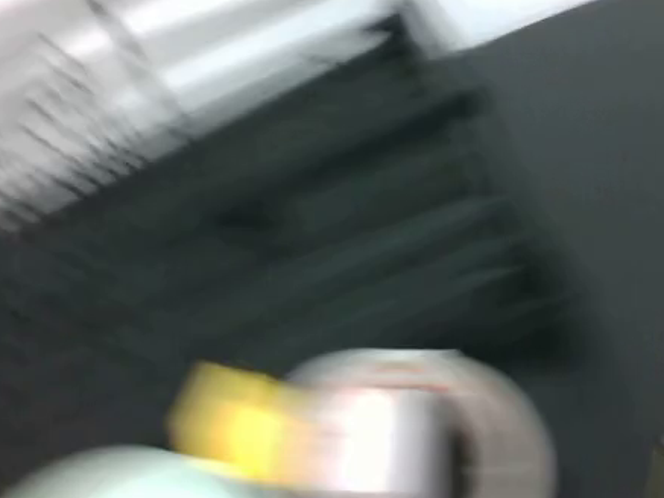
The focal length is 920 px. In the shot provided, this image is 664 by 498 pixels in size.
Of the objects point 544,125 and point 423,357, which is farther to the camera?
point 544,125

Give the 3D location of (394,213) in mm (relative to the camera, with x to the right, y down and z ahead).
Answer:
(37, -22, 552)

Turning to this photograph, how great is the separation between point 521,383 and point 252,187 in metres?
0.262

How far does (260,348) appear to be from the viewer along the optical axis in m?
0.519

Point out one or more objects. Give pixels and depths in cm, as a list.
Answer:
- tape roll (412, 462): 40.1 cm

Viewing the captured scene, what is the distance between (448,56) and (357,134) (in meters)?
0.087

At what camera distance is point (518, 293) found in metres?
0.469

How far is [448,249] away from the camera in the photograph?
51.2cm

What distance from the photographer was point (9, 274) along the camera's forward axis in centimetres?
67.4

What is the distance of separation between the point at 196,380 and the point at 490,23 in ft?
1.234

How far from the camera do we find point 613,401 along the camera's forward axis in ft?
1.339

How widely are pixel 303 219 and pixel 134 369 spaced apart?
138mm

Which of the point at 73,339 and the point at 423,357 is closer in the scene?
the point at 423,357

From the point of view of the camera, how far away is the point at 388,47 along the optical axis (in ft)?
2.223

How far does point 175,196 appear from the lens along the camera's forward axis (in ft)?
2.157

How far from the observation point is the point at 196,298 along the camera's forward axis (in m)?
0.572

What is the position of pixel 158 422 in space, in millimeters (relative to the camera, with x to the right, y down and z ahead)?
(-95, 96, 507)

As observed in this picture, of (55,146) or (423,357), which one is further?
(55,146)
